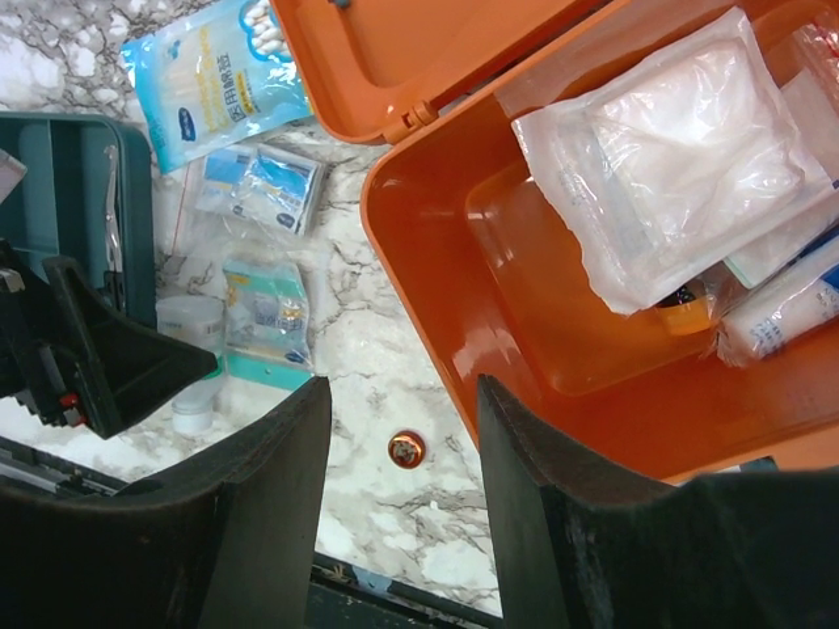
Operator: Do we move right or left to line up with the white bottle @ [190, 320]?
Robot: left
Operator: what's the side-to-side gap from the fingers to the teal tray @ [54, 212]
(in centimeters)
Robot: left by 30.7 cm
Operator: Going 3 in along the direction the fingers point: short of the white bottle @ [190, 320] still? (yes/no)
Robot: yes
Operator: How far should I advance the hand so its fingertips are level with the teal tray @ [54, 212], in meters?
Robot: about 0.270 m
